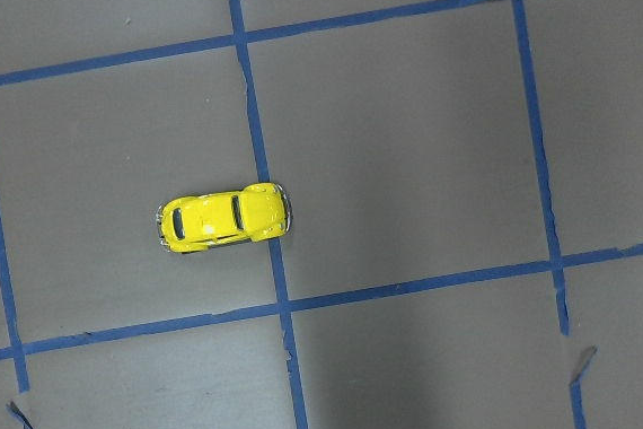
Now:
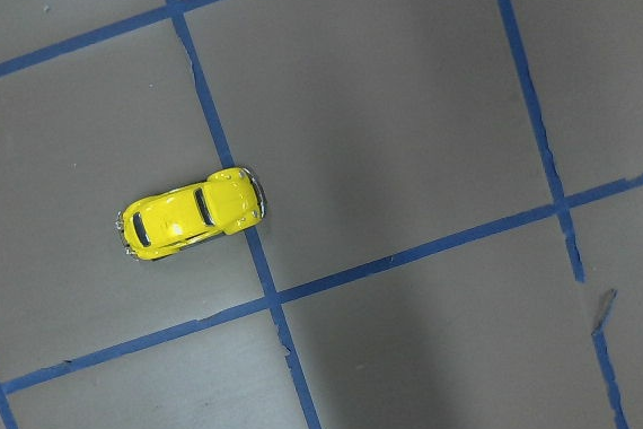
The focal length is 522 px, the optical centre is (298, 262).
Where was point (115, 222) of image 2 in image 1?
[155, 214]
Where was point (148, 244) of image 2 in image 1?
[182, 237]
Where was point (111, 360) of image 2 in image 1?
[127, 338]
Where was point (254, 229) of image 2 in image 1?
[277, 240]
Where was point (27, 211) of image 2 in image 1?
[78, 192]
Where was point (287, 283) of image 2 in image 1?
[299, 294]
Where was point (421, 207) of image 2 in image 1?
[430, 244]
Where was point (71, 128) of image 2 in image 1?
[131, 125]
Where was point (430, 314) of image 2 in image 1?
[424, 343]
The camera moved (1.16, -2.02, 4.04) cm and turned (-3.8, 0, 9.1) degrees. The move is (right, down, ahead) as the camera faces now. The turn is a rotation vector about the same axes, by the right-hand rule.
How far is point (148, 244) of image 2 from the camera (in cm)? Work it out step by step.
Match in image 1: (182, 237)
Lens distortion: small
With the camera's turn undone = (182, 237) rotated by (3.8, 0, -9.1) degrees = (176, 221)
Shift in x = 176 - 148 = 28 px
Pixels from centre = 176 - 298 = -122 px
Depth = (focal length * move right - pixels from centre * move ahead) / shift = (522 * 1.16 - (-122) * 4.04) / 28 = (605.52 - (-492.88)) / 28 = 1098.4 / 28 = 39.2 cm
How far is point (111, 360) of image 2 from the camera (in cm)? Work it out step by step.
Match in image 1: (127, 338)
Lens distortion: small
With the camera's turn undone = (127, 338) rotated by (3.8, 0, -9.1) degrees = (140, 329)
Shift in y = 329 - 360 = -31 px
Pixels from centre = 329 - 262 = 67 px
Depth = (focal length * move down - pixels from centre * move ahead) / shift = (522 * (-2.02) - 67 * 4.04) / (-31) = (-1054.44 - 270.68) / (-31) = -1325.12 / (-31) = 42.7 cm
